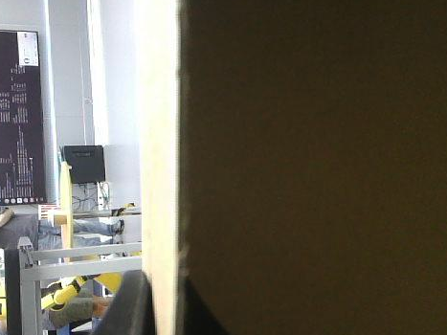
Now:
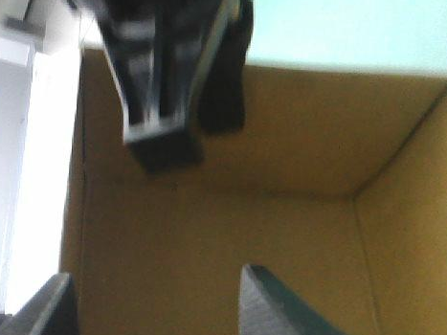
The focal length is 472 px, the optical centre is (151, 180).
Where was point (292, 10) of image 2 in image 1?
out of view
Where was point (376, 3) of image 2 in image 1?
out of view
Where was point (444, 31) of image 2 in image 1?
out of view
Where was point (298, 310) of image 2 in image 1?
on the gripper
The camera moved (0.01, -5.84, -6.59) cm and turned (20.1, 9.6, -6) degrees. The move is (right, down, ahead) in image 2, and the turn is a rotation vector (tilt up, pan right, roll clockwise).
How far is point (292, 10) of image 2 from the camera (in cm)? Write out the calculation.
In image 1: out of view, so can't triangulate
Depth by eye ~ 42.7 cm
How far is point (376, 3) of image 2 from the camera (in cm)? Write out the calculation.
In image 1: out of view, so can't triangulate
Depth by eye ~ 33.5 cm
